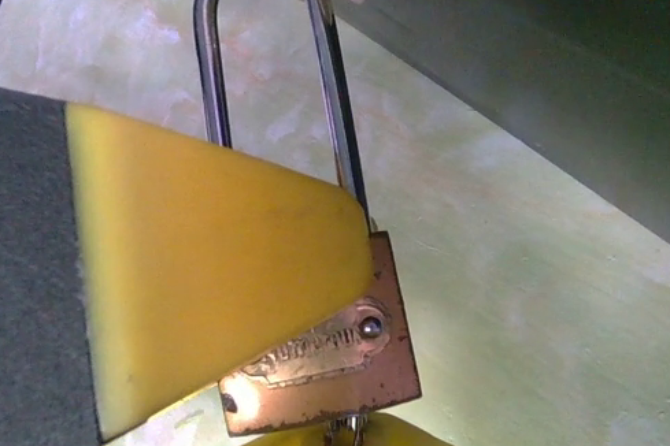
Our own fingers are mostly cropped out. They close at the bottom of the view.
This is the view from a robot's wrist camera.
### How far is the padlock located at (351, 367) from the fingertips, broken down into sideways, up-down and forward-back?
Right by 0.000m, up by 0.024m, back by 0.009m.

